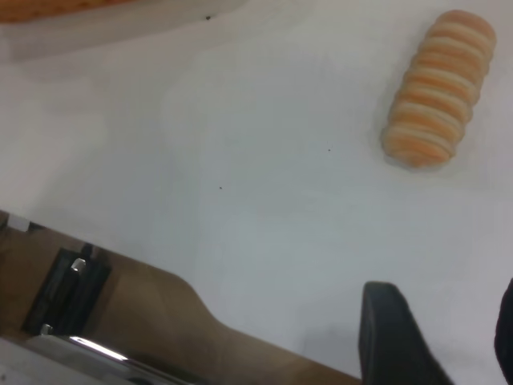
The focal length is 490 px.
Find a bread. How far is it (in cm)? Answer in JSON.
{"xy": [436, 89], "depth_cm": 40.0}
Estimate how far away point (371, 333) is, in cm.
10.4
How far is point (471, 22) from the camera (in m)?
0.415
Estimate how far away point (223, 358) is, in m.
1.182
